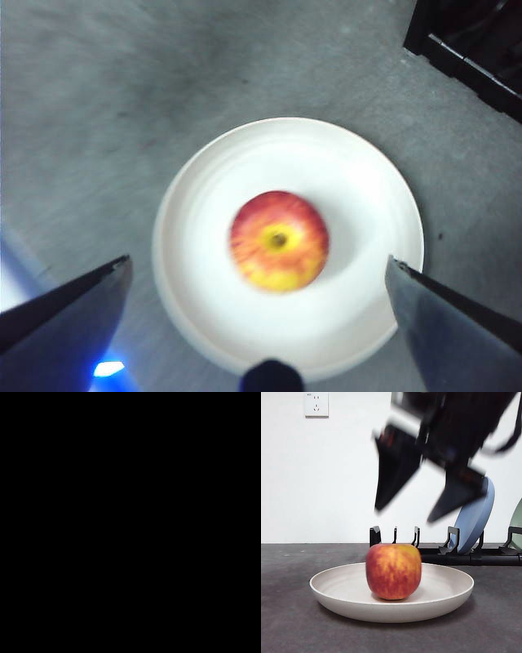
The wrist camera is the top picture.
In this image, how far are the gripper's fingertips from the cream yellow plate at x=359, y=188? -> approx 177 mm
